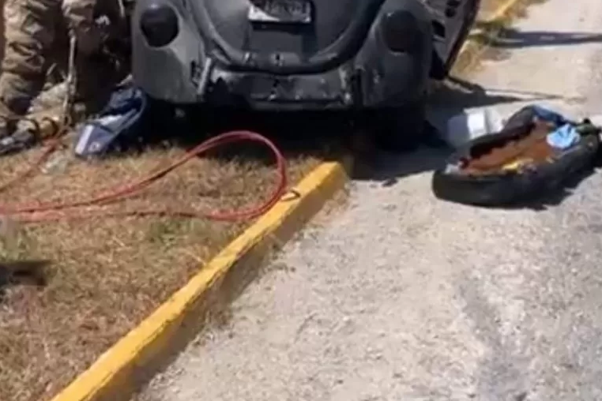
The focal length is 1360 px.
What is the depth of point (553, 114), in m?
8.11
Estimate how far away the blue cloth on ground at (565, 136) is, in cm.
780.1
